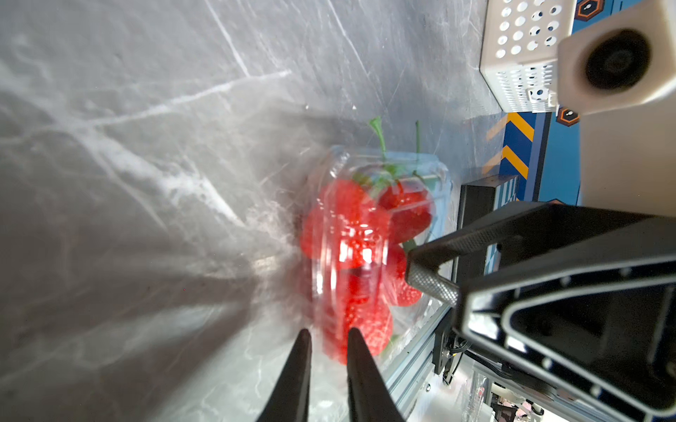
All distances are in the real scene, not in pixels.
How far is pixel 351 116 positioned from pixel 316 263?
7.8 cm

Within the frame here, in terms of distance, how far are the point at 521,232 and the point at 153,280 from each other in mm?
157

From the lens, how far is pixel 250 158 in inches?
3.60

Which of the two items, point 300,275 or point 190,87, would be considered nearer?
point 190,87

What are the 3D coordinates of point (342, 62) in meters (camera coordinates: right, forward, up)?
(0.006, 0.122, 0.070)

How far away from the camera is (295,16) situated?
0.321ft

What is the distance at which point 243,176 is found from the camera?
0.297 ft

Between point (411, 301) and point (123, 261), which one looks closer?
point (123, 261)

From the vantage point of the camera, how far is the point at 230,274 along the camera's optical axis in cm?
9.2

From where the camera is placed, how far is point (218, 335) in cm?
9.2

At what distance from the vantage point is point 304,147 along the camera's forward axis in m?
0.110

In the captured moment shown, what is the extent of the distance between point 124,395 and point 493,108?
528mm

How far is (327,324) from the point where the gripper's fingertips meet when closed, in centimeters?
1.5

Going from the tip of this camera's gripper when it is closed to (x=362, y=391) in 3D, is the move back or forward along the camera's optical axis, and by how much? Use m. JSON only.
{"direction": "back", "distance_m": 0.030}

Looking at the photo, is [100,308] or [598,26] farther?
[598,26]

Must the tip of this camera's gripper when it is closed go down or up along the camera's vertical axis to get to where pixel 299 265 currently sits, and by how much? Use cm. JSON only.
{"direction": "up", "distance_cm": 2.4}

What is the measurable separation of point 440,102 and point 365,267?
0.634 ft

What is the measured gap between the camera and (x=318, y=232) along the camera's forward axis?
105 millimetres

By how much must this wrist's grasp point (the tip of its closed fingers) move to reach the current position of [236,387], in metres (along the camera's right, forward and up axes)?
(-0.040, 0.005, -0.021)

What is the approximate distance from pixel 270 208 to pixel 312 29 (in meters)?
0.076

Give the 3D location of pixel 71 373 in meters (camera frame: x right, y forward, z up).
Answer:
(-0.069, 0.062, -0.041)

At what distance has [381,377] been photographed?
0.226ft

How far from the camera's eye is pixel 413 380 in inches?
11.16

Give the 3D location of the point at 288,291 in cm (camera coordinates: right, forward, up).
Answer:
(-2.1, 11.5, -3.8)

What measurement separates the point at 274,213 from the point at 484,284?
8.2 centimetres
